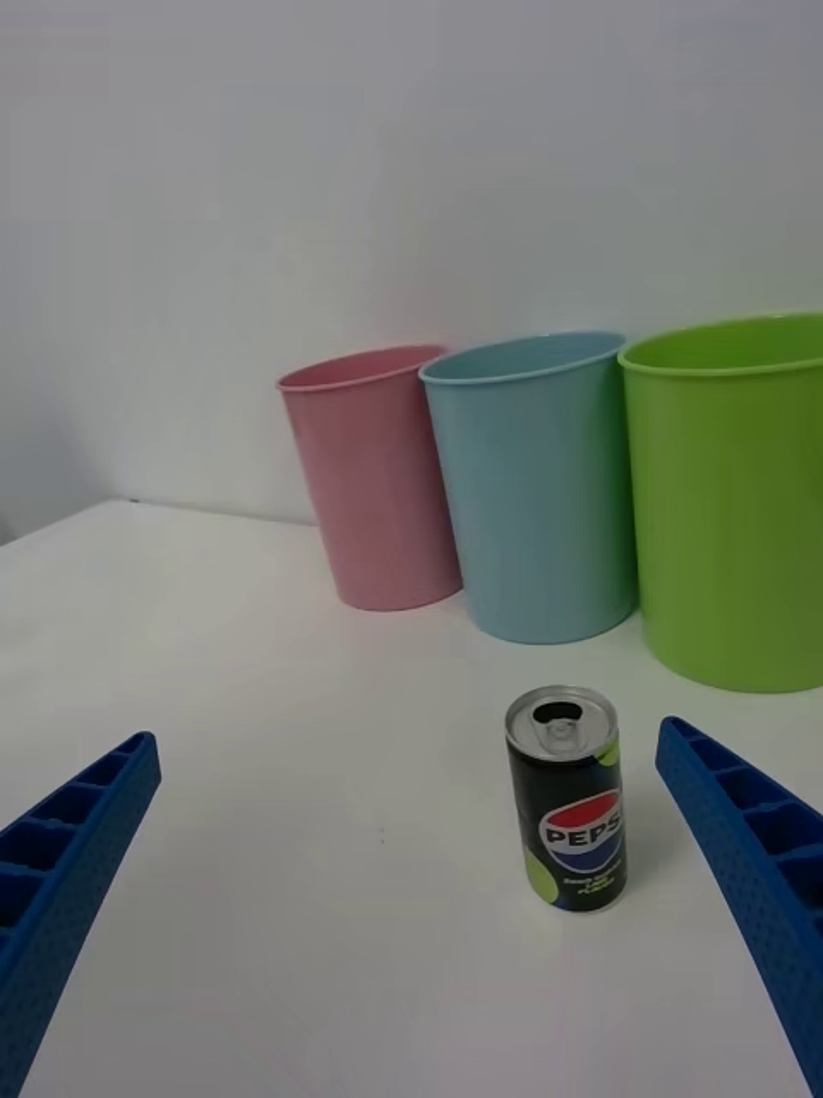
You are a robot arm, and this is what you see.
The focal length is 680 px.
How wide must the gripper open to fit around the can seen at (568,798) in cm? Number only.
5.0
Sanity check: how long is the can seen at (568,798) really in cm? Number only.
11.2
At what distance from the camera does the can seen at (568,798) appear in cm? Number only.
30.1
